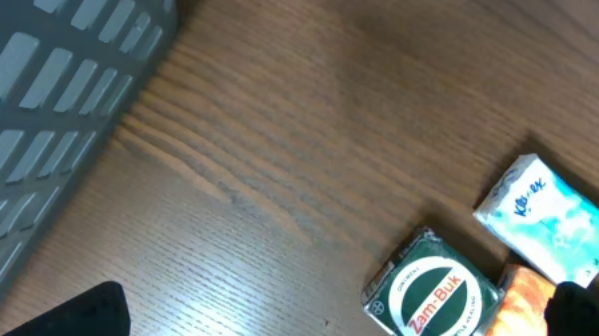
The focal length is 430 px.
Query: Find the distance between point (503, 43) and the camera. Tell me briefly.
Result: 27.9cm from the camera.
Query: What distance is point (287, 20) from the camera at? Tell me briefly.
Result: It's about 28.8cm away.
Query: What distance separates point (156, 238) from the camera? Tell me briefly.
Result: Depth: 29.3cm.
